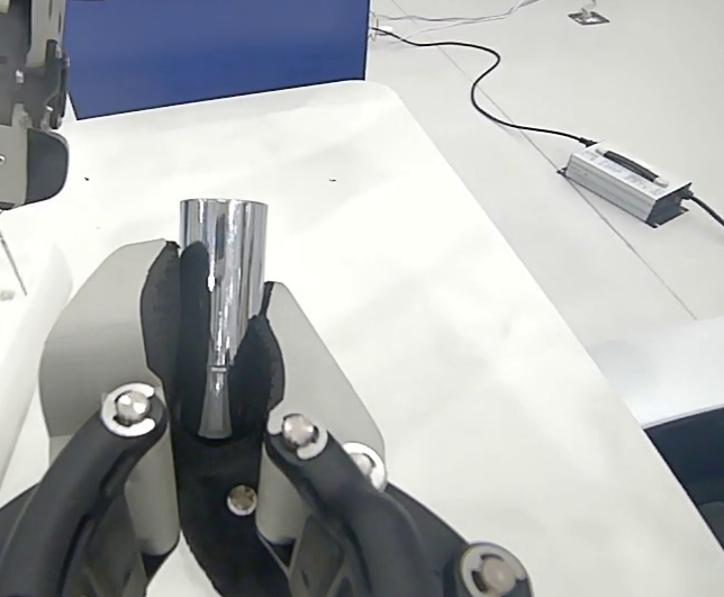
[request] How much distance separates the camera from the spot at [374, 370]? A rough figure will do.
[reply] 37 centimetres
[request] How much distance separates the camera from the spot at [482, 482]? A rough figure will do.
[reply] 32 centimetres
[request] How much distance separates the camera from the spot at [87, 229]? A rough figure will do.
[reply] 46 centimetres
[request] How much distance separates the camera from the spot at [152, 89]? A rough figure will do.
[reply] 67 centimetres
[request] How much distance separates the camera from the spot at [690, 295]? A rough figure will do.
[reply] 134 centimetres
